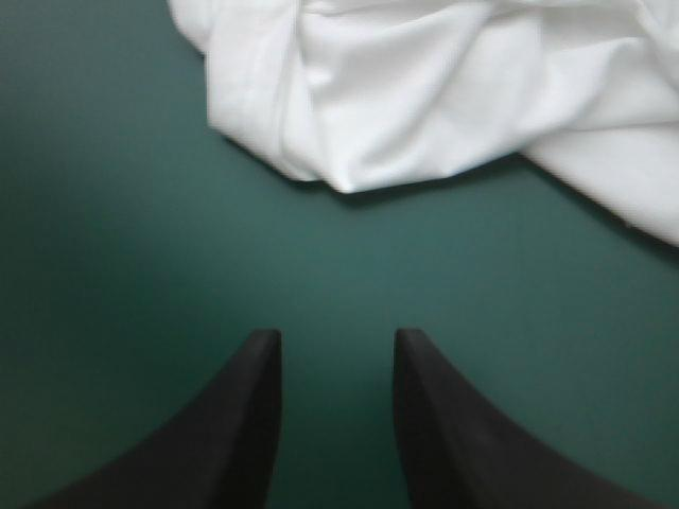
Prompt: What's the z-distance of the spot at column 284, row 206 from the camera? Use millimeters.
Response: Maybe 268 millimeters.

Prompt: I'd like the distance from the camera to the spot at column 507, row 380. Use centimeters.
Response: Its depth is about 22.9 centimeters.

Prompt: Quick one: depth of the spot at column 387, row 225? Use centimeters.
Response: Around 25.6 centimeters.

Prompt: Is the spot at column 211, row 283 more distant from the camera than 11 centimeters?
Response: yes

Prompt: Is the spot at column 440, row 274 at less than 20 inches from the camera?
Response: yes

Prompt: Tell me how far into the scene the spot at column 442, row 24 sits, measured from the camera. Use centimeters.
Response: Looks like 26.0 centimeters.

